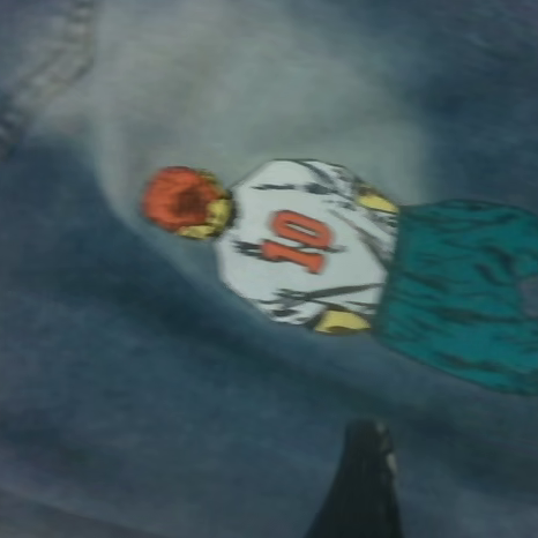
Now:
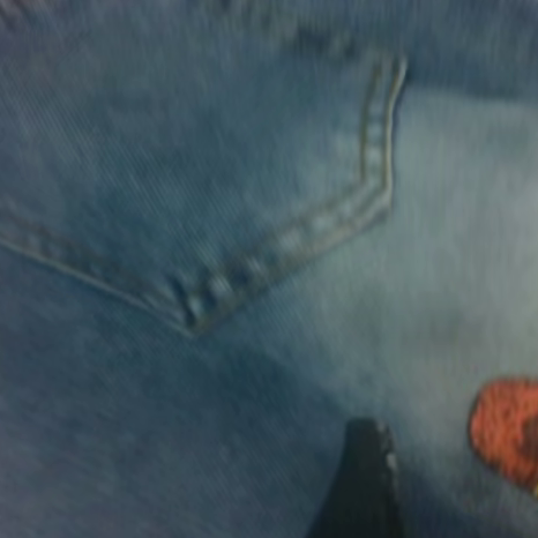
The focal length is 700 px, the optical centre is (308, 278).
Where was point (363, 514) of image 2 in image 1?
on the gripper
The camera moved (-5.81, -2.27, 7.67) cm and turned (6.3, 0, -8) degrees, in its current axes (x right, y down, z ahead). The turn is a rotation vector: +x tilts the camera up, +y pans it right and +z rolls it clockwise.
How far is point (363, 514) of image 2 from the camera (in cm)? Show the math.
In image 1: it moves with the camera, so can't triangulate
Estimated depth ≈ 9.2 cm
